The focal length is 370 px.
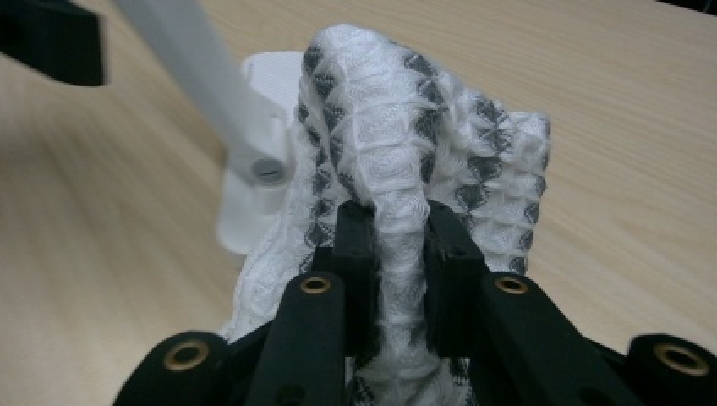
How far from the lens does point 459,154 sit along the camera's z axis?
9.9cm

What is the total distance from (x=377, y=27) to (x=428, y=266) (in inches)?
11.99

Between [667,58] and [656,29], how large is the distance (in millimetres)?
62

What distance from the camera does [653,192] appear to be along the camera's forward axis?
0.202 meters

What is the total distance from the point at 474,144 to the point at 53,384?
0.540 ft

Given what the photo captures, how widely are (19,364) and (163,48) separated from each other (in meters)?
0.127

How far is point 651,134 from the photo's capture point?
0.778 feet

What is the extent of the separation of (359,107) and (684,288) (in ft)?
0.567

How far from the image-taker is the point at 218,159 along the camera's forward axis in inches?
8.27

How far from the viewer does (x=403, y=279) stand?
0.082 m

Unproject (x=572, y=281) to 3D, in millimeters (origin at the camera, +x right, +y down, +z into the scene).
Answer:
(96, 35, 163)

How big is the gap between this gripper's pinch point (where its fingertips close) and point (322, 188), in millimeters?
23

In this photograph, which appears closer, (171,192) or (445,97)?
(445,97)

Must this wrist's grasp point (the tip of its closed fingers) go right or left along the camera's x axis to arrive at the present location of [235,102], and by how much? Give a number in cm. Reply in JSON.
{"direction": "left", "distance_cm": 5.5}

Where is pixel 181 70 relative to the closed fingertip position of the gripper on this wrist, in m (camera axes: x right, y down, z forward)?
(-0.068, -0.051, 0.009)

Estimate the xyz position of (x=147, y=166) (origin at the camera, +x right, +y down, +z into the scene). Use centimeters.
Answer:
(-11.8, -2.0, 20.6)

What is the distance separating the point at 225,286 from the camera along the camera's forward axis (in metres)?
0.157

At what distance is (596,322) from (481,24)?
290 mm

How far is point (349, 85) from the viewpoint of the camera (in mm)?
92

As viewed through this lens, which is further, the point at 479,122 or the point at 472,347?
the point at 479,122

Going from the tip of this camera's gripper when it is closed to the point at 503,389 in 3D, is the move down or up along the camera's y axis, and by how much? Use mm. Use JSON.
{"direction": "down", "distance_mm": 26}

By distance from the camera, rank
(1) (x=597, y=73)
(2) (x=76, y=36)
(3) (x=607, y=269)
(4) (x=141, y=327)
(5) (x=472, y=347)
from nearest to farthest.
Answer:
(5) (x=472, y=347) → (2) (x=76, y=36) → (4) (x=141, y=327) → (3) (x=607, y=269) → (1) (x=597, y=73)

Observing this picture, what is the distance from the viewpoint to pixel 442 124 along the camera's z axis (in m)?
0.093

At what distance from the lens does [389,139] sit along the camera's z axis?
0.087 metres

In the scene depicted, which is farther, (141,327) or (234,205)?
(234,205)

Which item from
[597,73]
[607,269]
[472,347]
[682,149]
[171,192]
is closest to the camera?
[472,347]

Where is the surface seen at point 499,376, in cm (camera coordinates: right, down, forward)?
(2.5, 3.0, 6.3)
